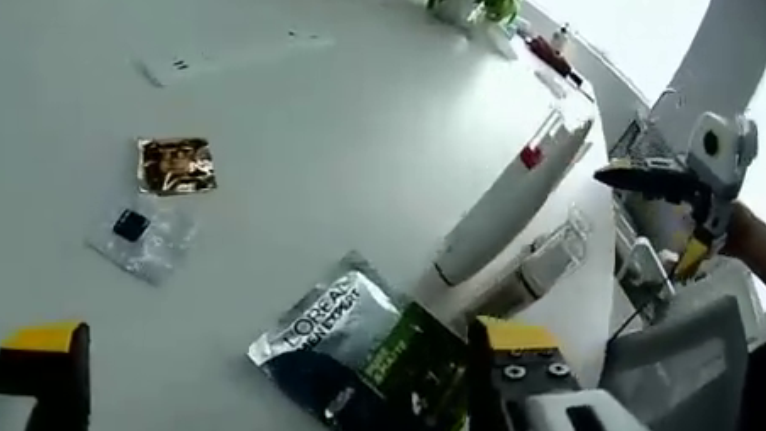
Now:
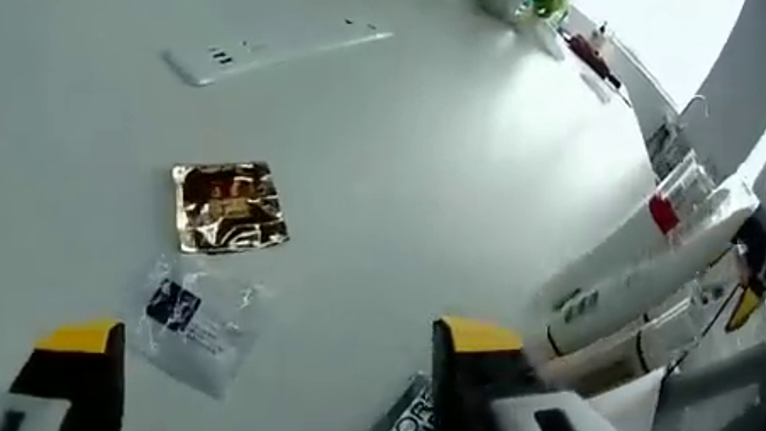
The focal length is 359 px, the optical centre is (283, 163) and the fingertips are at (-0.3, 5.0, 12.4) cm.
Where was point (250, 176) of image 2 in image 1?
[192, 146]
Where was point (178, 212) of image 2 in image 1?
[139, 168]
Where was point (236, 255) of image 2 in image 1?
[179, 196]
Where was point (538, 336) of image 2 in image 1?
[431, 269]
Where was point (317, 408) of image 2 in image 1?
[231, 301]
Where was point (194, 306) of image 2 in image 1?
[145, 225]
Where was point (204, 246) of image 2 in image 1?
[156, 190]
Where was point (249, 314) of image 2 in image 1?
[185, 234]
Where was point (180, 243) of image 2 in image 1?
[139, 187]
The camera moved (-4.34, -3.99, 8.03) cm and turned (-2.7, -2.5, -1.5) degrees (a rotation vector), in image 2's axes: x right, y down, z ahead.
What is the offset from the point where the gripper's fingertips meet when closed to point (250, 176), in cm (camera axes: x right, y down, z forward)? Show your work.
Same point in image 1: (192, 146)
Lens distortion: small
Corrected for the turn = (192, 146) rotated by (2.7, 2.5, 1.5) degrees = (209, 127)
Shift in y = 127 - 176 = -49 px
Pixels from centre = 127 - 163 = -36 px
Depth = (focal length * move down - pixels from centre * move ahead) / shift = (359 * (-3.99) - (-36) * 8.03) / (-49) = (-1432.41 - (-289.08)) / (-49) = -1143.33 / (-49) = 23.3 cm
Right of the camera = (x - centre x) * depth / focal length = (250 - 283) * 23.3 / 359 = -2.1 cm
Down from the camera = (y - centre y) * depth / focal length = (176 - 163) * 23.3 / 359 = 0.8 cm
From the fingertips = (right, down, depth) - fingertips = (-2.1, 0.8, 23.3) - (-0.3, 5.0, 12.4) = (-1.8, -4.2, 10.9) cm
Between the fingers? no
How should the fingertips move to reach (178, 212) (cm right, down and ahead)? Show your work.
Same point in image 1: (139, 168)
Lens distortion: small
Corrected for the turn = (139, 168) rotated by (2.7, 2.5, 1.5) degrees = (157, 148)
Shift in y = 148 - 212 = -64 px
Pixels from centre = 148 - 163 = -15 px
Depth = (focal length * move down - pixels from centre * move ahead) / shift = (359 * (-3.99) - (-15) * 8.03) / (-64) = (-1432.41 - (-120.45)) / (-64) = -1311.96 / (-64) = 20.5 cm
Right of the camera ≈ -6.2 cm
Down from the camera ≈ 2.9 cm
From the fingertips = (right, down, depth) - fingertips = (-6.2, 2.9, 20.5) - (-0.3, 5.0, 12.4) = (-5.9, -2.1, 8.1) cm
Between the fingers? no
